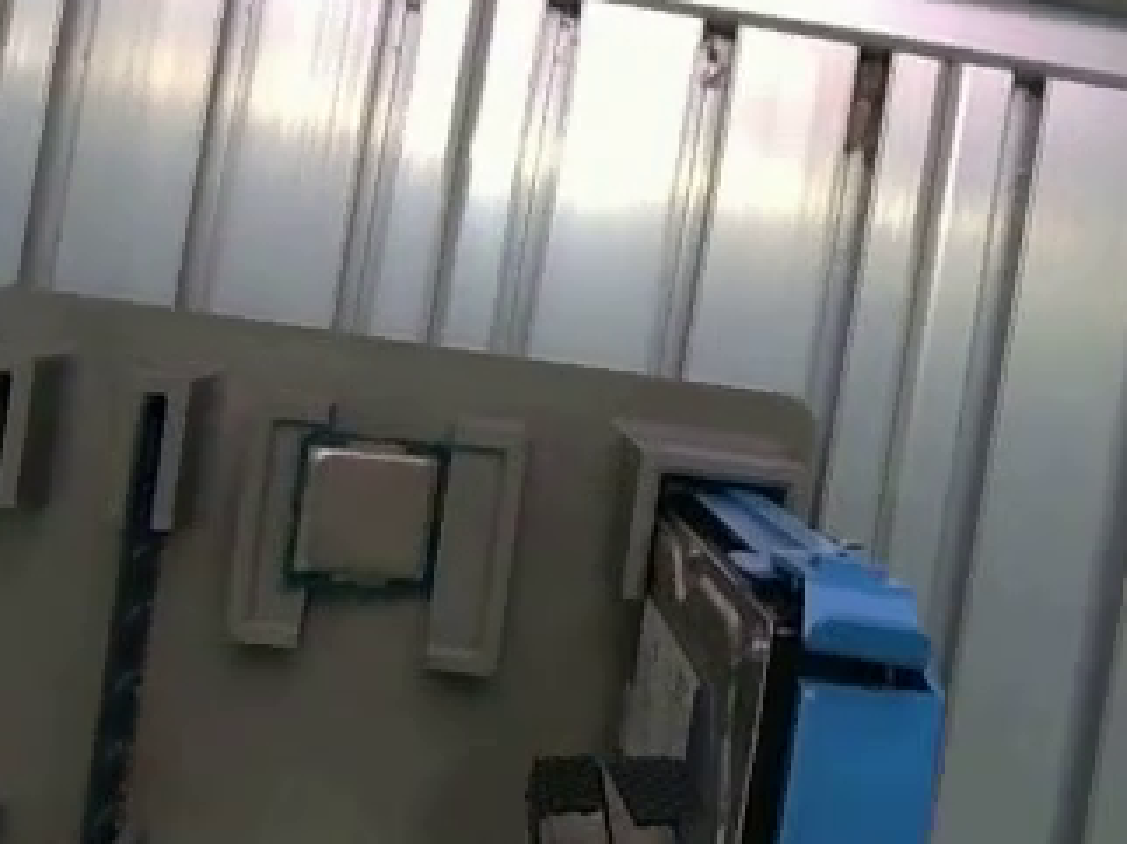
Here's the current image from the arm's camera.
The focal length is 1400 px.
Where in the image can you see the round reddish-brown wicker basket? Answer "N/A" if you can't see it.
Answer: N/A
